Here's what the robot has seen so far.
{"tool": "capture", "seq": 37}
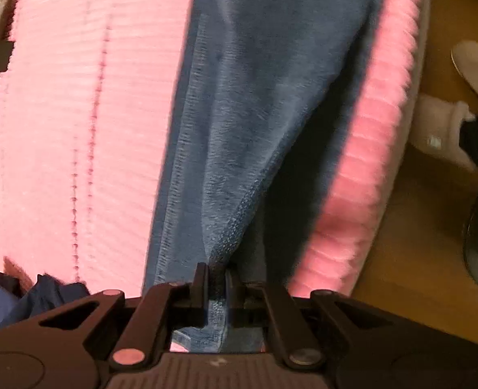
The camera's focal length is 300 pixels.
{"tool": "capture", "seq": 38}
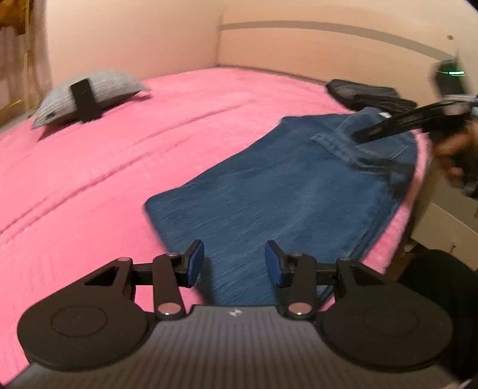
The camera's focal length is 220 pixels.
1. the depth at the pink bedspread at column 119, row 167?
~34.1 cm
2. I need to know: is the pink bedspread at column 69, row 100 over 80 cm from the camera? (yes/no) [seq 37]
no
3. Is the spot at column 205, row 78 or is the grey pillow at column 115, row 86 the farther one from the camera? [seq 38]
the spot at column 205, row 78
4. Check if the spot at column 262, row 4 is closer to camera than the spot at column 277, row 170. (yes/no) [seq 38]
no
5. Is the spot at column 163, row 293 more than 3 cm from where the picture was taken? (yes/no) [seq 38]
yes
